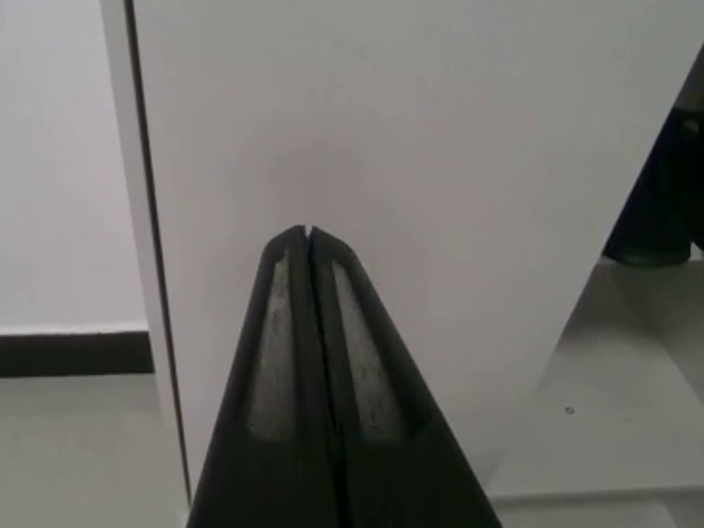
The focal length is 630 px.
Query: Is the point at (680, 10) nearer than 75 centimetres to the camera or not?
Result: Yep.
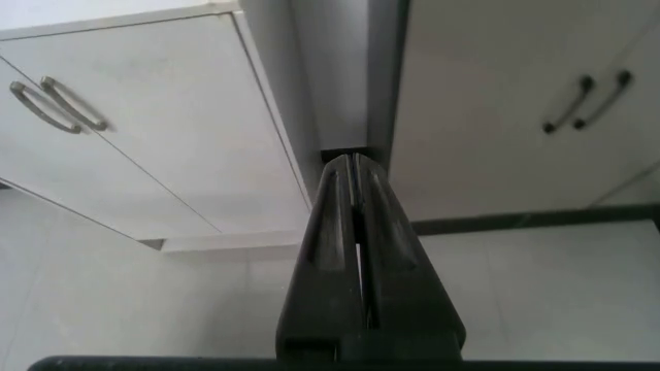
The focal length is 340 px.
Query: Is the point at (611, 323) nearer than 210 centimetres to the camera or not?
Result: Yep.
